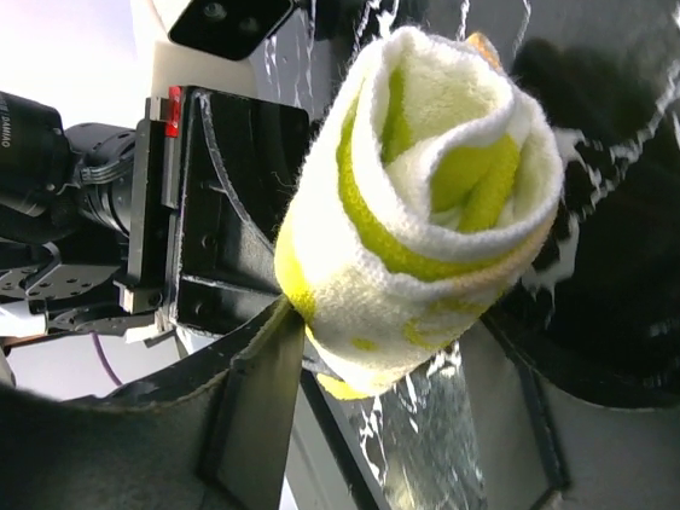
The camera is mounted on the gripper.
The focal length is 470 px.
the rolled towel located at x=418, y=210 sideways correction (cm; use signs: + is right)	0.7
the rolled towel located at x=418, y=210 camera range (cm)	8.1
